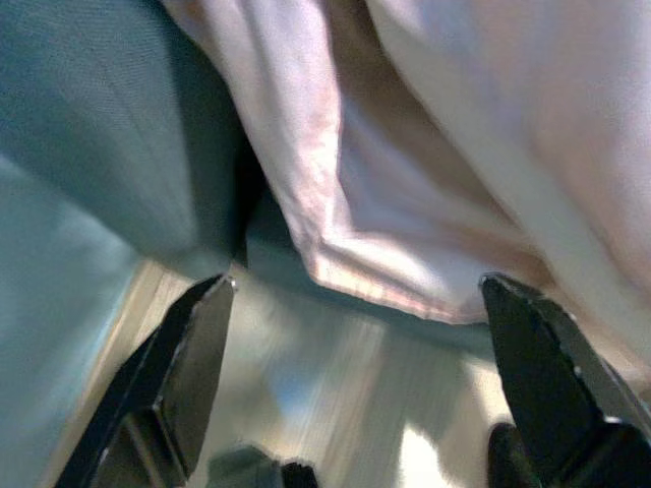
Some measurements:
In camera coordinates, the spot at column 141, row 168 has a depth of 19.3 centimeters.
In camera coordinates, the spot at column 213, row 354 has a depth of 9.5 centimeters.
In camera coordinates, the spot at column 343, row 366 has a depth of 55.8 centimeters.
In camera coordinates, the spot at column 322, row 444 has a depth of 53.2 centimeters.
In camera coordinates, the spot at column 585, row 354 has a depth of 7.5 centimeters.
In camera coordinates, the spot at column 522, row 288 has a depth of 9.6 centimeters.
From the viewpoint of this photo, the spot at column 469, row 448 is 55.8 centimeters away.
